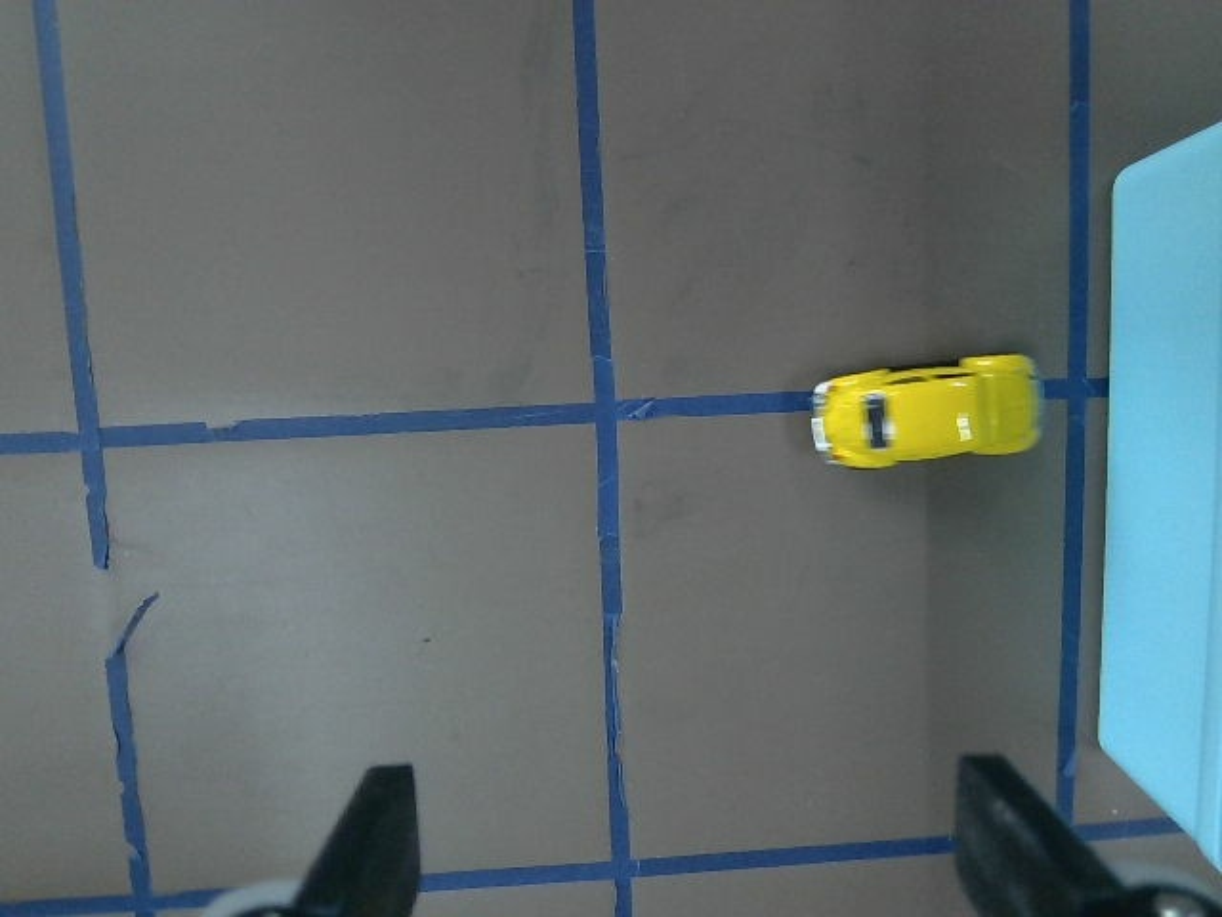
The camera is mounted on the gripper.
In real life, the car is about 106 millimeters long.
